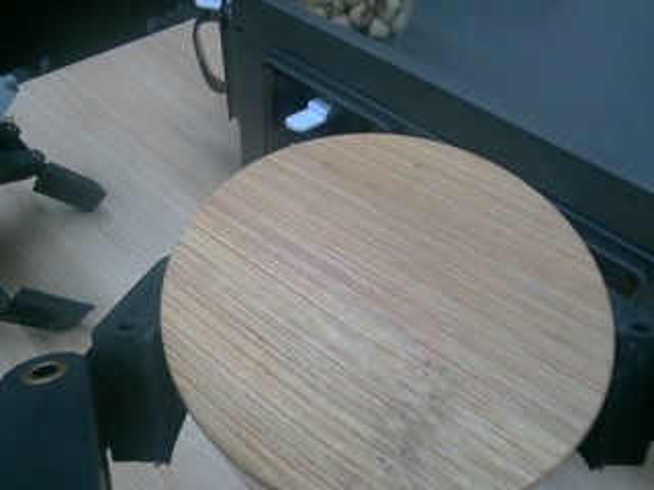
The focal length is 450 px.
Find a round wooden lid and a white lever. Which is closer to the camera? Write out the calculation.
Round wooden lid: at (389, 323), depth ~ 6.6 cm
White lever: at (311, 117), depth ~ 18.9 cm
Compare the depths: 6.6 < 18.9
Answer: round wooden lid
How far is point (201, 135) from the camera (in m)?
0.357
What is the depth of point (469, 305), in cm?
6.7
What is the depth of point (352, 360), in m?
0.063
